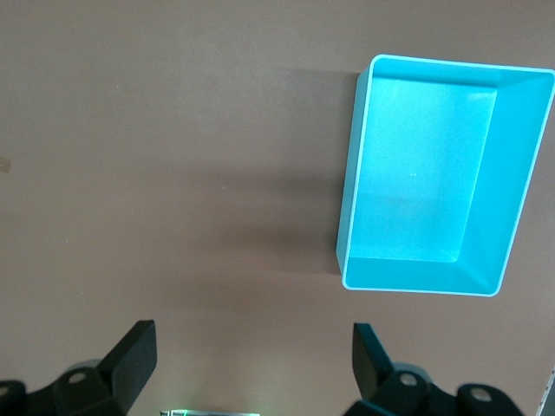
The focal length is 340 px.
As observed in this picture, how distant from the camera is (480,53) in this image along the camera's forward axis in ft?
1.650

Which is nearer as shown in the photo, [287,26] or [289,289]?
[287,26]

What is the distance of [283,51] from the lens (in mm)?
495

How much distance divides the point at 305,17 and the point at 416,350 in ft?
2.013

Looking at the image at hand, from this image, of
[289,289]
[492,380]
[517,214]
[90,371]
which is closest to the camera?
[90,371]

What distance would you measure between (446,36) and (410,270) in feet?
1.198

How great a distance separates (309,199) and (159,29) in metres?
0.339

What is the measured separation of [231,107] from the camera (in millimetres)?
514

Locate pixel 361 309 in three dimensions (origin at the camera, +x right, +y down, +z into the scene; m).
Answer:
(0.149, 0.184, 0.612)

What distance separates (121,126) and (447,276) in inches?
22.54

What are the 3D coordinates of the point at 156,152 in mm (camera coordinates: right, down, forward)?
(-194, -90, 528)

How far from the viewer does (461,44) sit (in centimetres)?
49.9

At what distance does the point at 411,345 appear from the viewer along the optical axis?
0.635 meters

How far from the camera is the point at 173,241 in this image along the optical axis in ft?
1.862

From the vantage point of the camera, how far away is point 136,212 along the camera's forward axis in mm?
553

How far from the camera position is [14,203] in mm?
543

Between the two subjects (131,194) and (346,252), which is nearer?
(346,252)
